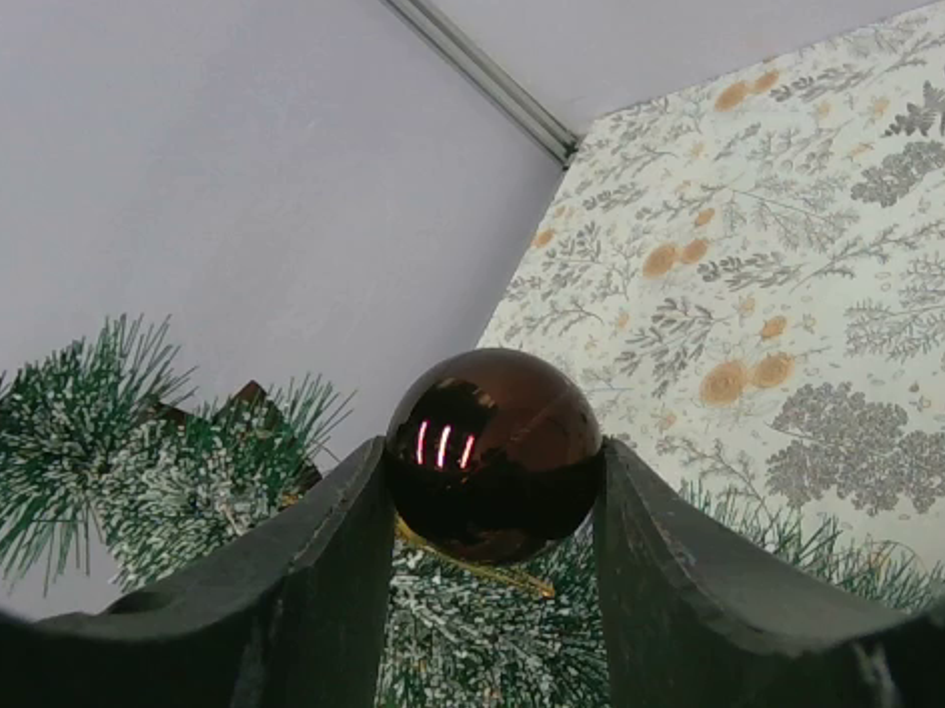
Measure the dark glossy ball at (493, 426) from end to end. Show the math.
Physical size ≈ 3.5 cm
Endpoints: (493, 349), (493, 563)
Apparent size = 563 - 349 = 214 px
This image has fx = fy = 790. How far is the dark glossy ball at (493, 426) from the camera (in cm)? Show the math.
Depth = focal length * physical size / apparent size = 790 * 3.5 / 214 = 12.9 cm
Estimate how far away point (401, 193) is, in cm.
94.5
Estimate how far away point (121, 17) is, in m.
0.771
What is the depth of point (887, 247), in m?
0.541
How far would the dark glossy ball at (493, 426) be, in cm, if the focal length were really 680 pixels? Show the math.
Depth = focal length * physical size / apparent size = 680 * 3.5 / 214 = 11.1 cm
